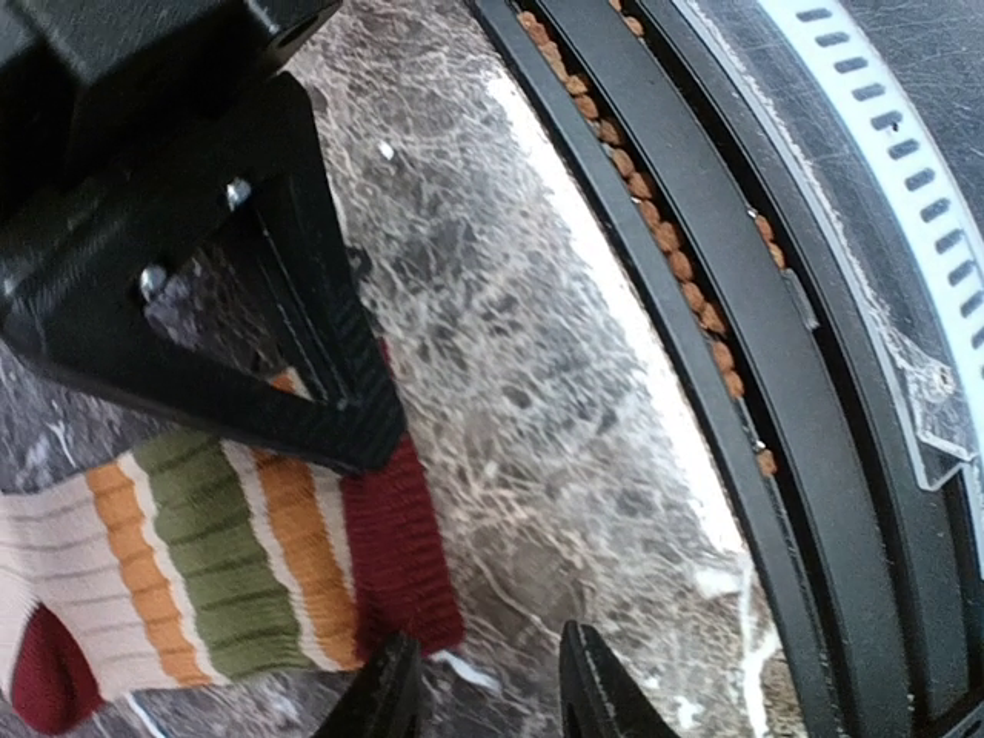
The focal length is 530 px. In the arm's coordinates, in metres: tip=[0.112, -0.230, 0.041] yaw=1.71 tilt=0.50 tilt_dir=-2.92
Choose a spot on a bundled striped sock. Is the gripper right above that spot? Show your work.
Bundled striped sock: pixel (203, 560)
Where the gripper would land: (497, 596)
Offset right in the picture: about -0.082 m
Offset up in the picture: about 0.004 m
Picture right, in the arm's axes = (cos(yaw), sin(yaw)) = (cos(1.71), sin(1.71)) = (-0.139, 0.990)
Picture up, in the arm's axes = (-sin(yaw), cos(yaw)) = (-0.990, -0.139)
Move = offset right * picture right + offset up * picture up = -0.082 * (-0.139, 0.990) + 0.004 * (-0.990, -0.139) = (0.007, -0.082) m
New position = tip + move = (0.112, -0.230) + (0.007, -0.082) = (0.119, -0.312) m
Distance to move = sqrt(0.007^2 + (-0.082)^2) = 0.082 m
Lined up (within 0.02 m)? 0.082 >= 0.02, so no
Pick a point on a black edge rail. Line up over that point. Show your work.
Black edge rail: pixel (760, 508)
Where the gripper would land: (497, 596)
Offset right in the picture: about 0.069 m
Offset up in the picture: about 0.020 m
Picture right, in the arm's axes = (cos(yaw), sin(yaw)) = (cos(1.71), sin(1.71)) = (-0.139, 0.990)
Picture up, in the arm's axes = (-sin(yaw), cos(yaw)) = (-0.990, -0.139)
Move = offset right * picture right + offset up * picture up = 0.069 * (-0.139, 0.990) + 0.020 * (-0.990, -0.139) = (-0.029, 0.066) m
New position = tip + move = (0.112, -0.230) + (-0.029, 0.066) = (0.083, -0.164) m
Distance to move = sqrt((-0.029)^2 + 0.066^2) = 0.072 m
Lined up to begin with (within 0.02 m)? 0.072 >= 0.02, so no
